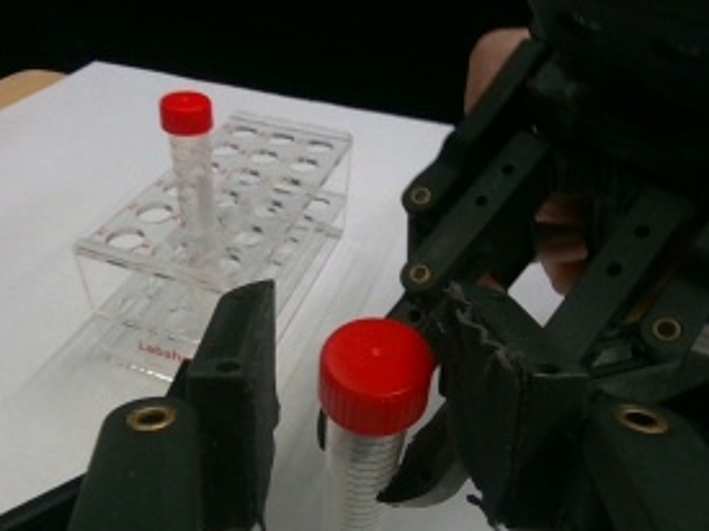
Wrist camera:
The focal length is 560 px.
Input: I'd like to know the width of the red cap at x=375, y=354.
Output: 1.9 centimeters.
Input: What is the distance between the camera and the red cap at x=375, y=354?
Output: 10.2 centimeters.
